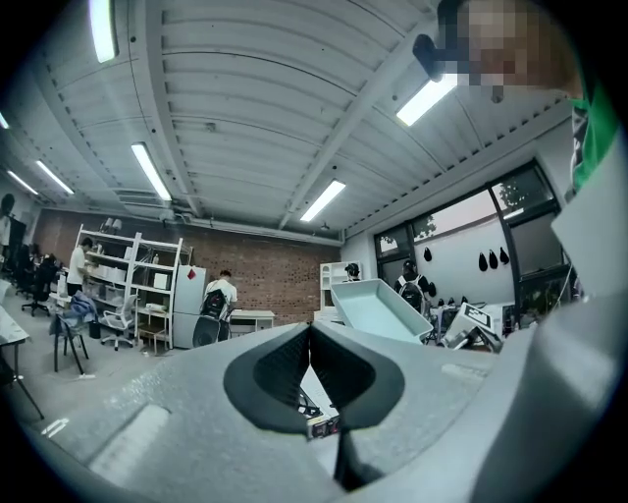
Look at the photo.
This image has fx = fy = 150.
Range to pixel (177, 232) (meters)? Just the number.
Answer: 2.7
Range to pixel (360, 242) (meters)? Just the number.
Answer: 3.8
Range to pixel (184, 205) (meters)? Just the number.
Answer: 2.7
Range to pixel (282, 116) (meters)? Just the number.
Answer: 1.3
